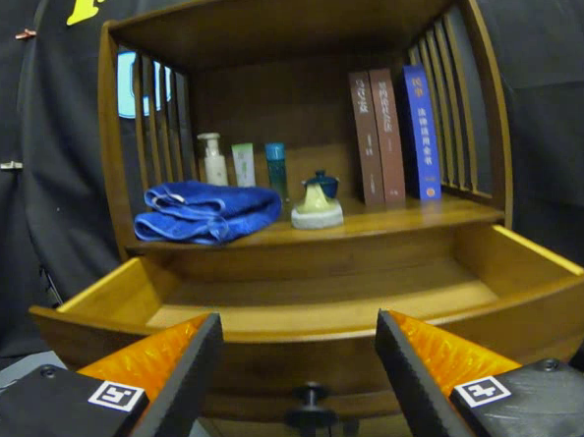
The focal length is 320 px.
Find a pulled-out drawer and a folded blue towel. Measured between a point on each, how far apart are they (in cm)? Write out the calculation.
Pulled-out drawer: pixel (313, 302), depth ≈ 41.9 cm
Folded blue towel: pixel (204, 211), depth ≈ 43.3 cm
Gap across the image ≈ 20.9 cm
Depth gap = 43.3 − 41.9 = 1.4 cm
Straight-line distance = √(gap across the image² + depth gap²) = √(20.9² + 1.4²) = 20.9 cm
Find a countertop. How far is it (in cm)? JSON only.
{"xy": [391, 216], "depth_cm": 45.6}
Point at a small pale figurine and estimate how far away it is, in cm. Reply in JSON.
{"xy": [318, 210], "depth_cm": 44.7}
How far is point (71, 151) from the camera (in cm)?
104.2
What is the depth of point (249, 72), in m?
0.712
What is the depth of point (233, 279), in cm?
51.1
